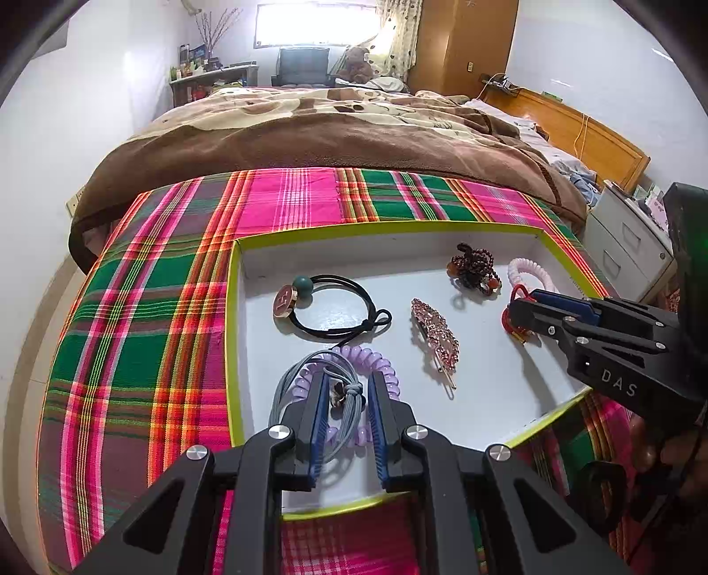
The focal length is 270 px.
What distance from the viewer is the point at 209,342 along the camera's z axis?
0.143 meters

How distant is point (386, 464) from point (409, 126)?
92.9cm

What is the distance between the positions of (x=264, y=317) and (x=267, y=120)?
67.3 cm

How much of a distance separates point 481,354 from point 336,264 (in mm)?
112

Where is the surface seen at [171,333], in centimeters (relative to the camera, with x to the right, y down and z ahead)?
(-11.2, 1.5, 14.3)

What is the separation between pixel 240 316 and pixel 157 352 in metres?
0.061

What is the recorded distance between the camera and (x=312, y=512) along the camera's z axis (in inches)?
2.81

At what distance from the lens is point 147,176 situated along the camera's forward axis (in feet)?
1.401

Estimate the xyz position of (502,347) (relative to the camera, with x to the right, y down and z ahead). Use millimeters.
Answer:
(100, 25, 160)

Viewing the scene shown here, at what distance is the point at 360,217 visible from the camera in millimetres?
234

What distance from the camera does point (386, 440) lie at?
0.073 metres

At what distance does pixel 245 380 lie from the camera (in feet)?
0.413

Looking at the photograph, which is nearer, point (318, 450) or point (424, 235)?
point (318, 450)

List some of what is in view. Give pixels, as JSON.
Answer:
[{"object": "grey hair tie", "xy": [354, 408]}, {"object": "purple coil tie", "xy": [376, 361]}]

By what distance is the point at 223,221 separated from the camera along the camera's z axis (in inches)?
8.61

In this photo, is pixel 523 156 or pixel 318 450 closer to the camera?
pixel 318 450

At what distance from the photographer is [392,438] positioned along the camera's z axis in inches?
2.92

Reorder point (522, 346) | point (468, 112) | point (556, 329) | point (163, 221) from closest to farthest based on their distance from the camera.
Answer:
point (556, 329)
point (522, 346)
point (163, 221)
point (468, 112)
